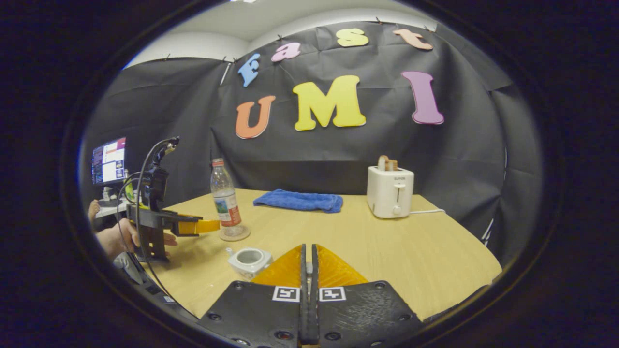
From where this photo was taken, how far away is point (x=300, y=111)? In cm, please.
Depth: 71.1 centimetres.
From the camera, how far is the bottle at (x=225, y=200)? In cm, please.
Maybe 32.7 centimetres.
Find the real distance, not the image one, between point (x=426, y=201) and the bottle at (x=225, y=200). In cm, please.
Around 68.2 centimetres, point to point.
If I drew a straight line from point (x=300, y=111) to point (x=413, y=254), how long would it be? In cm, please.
My estimate is 79.2 centimetres.
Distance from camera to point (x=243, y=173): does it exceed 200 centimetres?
No.
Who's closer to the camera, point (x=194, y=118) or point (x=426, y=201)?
Point (x=426, y=201) is closer to the camera.
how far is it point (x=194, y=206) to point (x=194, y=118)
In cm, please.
roughly 92.6 centimetres
